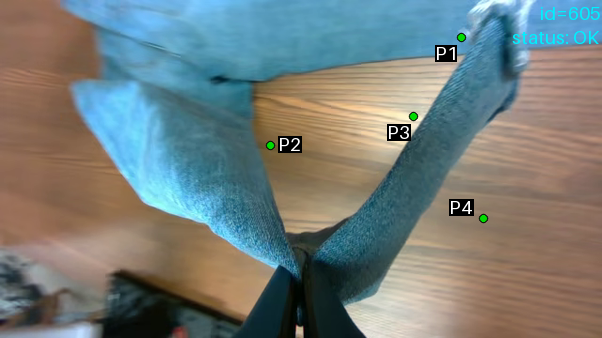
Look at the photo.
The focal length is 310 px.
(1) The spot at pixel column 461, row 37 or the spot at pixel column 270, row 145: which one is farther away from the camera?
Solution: I think the spot at pixel column 270, row 145.
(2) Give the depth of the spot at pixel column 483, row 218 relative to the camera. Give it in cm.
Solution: It's 37.0 centimeters away.
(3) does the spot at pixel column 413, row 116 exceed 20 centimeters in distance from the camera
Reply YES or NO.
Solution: YES.
